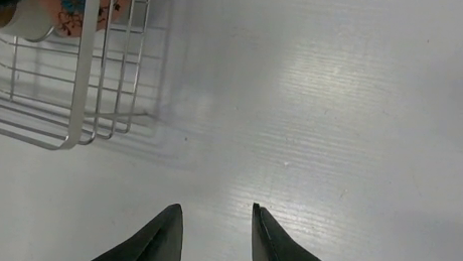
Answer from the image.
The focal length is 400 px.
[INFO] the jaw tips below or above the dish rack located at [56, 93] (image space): below
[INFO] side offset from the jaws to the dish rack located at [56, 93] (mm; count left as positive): 209
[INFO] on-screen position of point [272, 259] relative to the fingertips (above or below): below
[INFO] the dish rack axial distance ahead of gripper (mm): 296
